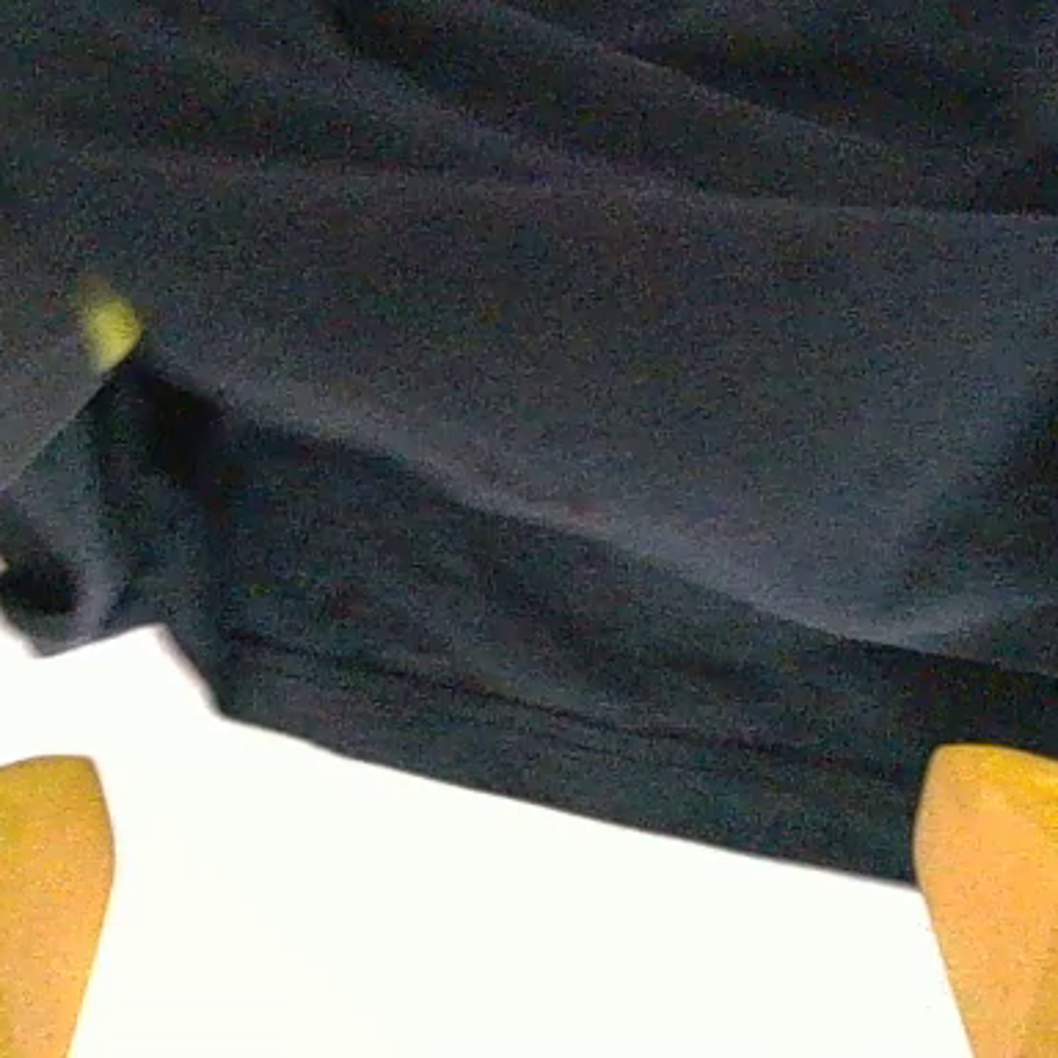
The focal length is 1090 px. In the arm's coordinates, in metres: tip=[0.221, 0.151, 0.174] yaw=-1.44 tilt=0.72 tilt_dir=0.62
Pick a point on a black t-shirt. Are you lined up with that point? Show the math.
Black t-shirt: at (748, 50)
Where the gripper would land if lowered straight down: (790, 666)
Offset right in the picture ≈ -0.001 m
Offset up in the picture ≈ 0.143 m
Picture right, in the arm's axes = (cos(yaw), sin(yaw)) = (cos(-1.44), sin(-1.44)) = (0.130, -0.991)
Picture up, in the arm's axes = (-sin(yaw), cos(yaw)) = (0.991, 0.130)
Move = offset right * picture right + offset up * picture up = -0.001 * (0.130, -0.991) + 0.143 * (0.991, 0.130) = (0.142, 0.020) m
Target = tip + move = (0.221, 0.151) + (0.142, 0.020) = (0.363, 0.171) m
Distance to move = sqrt(0.142^2 + 0.020^2) = 0.143 m
Lined up (within 0.02 m)? 0.143 >= 0.02, so no
